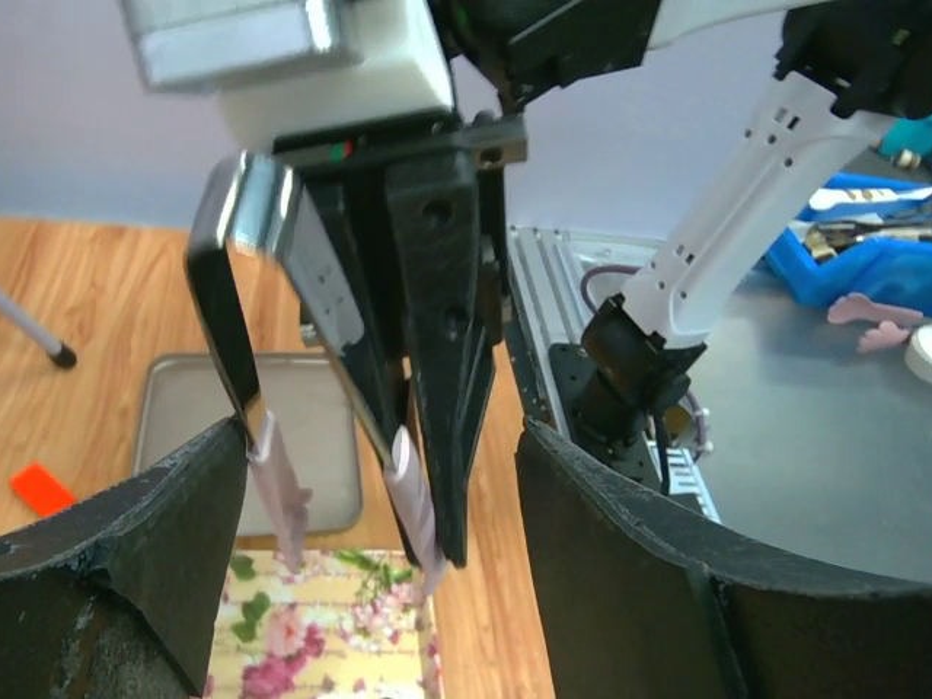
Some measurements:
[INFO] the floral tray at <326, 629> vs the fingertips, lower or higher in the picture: lower
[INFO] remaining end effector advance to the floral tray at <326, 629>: 5 centimetres
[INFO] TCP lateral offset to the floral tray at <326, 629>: 4 centimetres left
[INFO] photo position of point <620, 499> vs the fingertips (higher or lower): lower
